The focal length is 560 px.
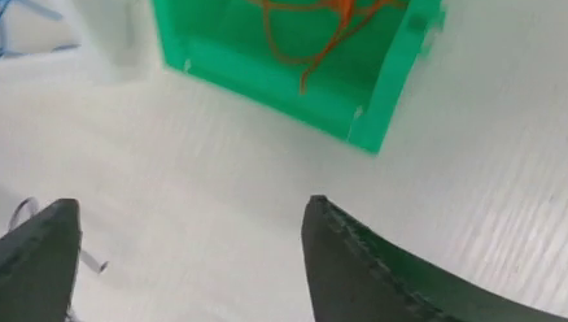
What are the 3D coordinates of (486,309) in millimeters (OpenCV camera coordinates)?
(27, 20, 82)

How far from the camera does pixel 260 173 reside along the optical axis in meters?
0.314

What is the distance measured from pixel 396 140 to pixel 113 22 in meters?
0.162

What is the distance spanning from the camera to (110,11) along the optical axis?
0.291 m

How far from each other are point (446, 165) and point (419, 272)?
20.1cm

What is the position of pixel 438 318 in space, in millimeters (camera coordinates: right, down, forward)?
(20, 20, 77)

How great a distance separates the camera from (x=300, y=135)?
0.307 meters

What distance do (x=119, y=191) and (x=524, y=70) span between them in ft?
0.748

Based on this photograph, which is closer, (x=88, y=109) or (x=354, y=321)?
(x=354, y=321)

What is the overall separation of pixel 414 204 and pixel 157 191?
144 millimetres

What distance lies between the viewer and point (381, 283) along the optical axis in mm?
93

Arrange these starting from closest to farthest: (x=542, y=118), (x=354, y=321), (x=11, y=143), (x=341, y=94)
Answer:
1. (x=354, y=321)
2. (x=341, y=94)
3. (x=542, y=118)
4. (x=11, y=143)

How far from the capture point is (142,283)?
0.336 m

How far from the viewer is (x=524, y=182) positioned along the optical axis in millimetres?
283

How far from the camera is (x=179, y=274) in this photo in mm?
330

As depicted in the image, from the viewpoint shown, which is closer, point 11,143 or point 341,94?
point 341,94

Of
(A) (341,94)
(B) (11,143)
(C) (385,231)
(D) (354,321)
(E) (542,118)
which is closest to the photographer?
(D) (354,321)

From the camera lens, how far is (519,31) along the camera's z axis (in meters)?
0.278

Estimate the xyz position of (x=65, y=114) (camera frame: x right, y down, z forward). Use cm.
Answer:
(-14.1, -2.9, 34.3)

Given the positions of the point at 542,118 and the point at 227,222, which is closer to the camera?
the point at 542,118

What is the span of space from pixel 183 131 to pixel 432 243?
0.481 ft

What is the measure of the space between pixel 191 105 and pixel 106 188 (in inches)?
3.04

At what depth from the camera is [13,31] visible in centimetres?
34.7
